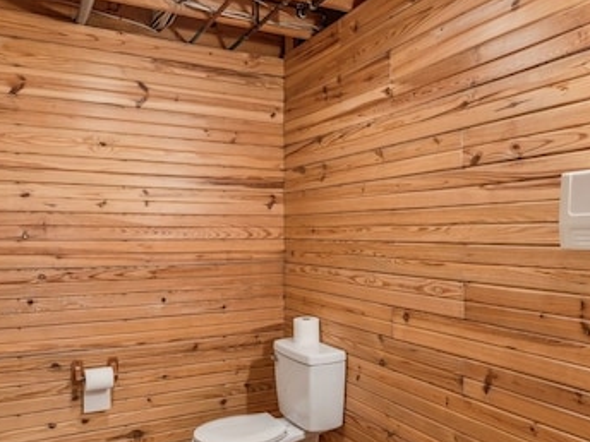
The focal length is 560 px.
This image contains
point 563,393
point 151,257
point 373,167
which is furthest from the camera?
point 151,257

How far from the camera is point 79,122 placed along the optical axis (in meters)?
2.93

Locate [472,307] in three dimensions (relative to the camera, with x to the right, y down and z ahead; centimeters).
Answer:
(65, 31, 198)

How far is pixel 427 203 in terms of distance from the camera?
86.8 inches

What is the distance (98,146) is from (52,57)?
484 millimetres

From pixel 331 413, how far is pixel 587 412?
53.7 inches

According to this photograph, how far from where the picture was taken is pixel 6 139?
2.80m

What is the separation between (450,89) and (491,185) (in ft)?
1.41

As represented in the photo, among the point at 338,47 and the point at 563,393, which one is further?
the point at 338,47

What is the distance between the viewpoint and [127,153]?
9.89 feet

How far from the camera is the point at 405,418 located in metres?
2.31

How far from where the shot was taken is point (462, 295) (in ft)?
6.66

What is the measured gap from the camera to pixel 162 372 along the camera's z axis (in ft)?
10.1

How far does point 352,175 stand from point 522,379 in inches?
49.8

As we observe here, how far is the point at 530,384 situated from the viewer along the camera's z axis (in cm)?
175

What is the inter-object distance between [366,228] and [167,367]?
1.37m

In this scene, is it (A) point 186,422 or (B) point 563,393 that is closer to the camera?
(B) point 563,393

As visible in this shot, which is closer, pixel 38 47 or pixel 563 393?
pixel 563 393

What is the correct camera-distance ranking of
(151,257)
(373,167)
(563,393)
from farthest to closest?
(151,257) → (373,167) → (563,393)

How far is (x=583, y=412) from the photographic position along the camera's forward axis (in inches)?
62.0

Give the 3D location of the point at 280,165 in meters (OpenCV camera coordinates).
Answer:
(-0.08, -0.34, 3.37)

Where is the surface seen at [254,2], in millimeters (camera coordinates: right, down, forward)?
(-199, -1120, 2873)

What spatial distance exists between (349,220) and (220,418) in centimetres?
130
